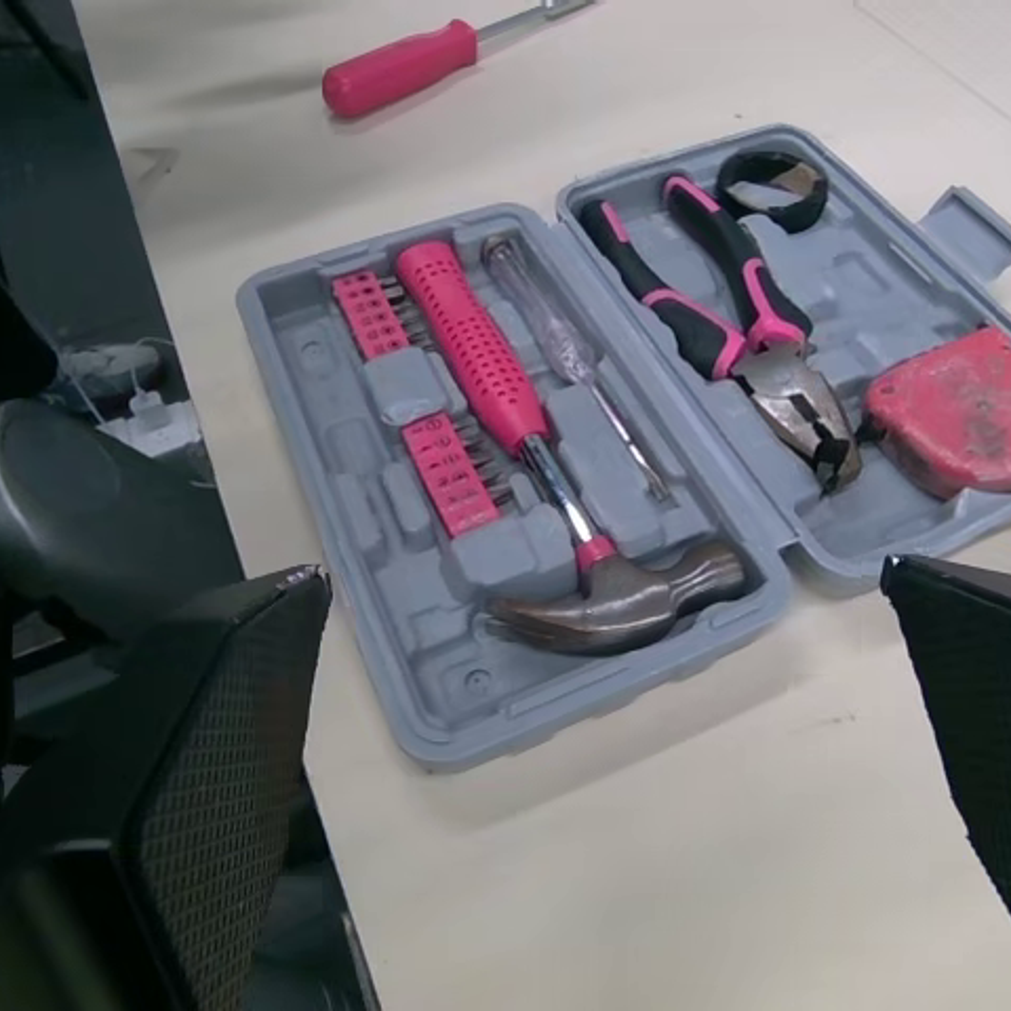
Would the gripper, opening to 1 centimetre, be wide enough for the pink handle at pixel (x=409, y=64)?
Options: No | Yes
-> No
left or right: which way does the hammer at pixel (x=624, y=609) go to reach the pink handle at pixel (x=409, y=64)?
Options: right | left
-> left
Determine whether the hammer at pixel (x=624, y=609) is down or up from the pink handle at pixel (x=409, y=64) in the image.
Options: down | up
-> down
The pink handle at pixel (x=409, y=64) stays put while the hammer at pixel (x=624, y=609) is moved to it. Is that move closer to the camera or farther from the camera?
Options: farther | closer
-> farther
